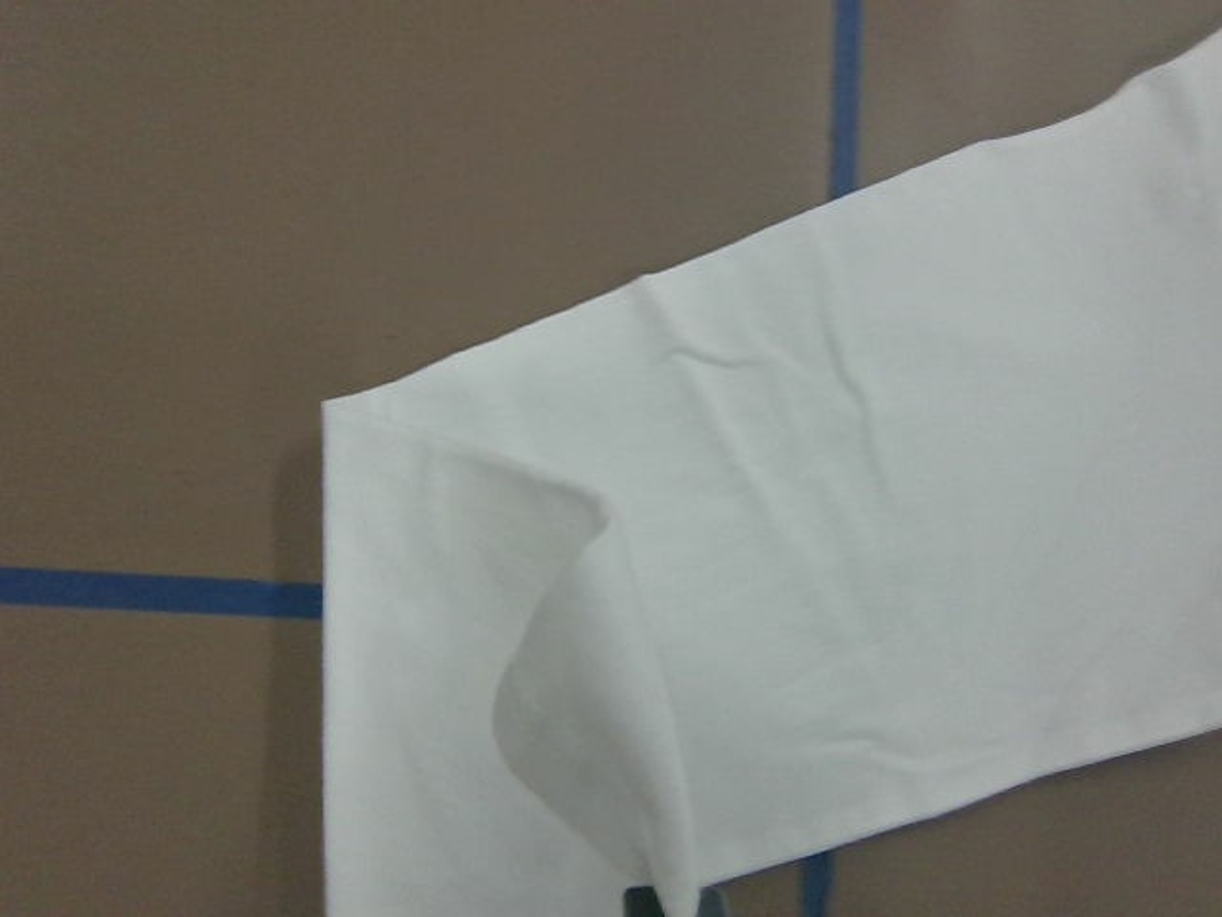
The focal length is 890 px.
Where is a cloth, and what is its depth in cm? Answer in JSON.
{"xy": [808, 543], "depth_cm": 27.9}
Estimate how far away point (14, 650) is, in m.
0.237
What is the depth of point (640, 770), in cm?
17.7
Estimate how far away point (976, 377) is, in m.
0.300
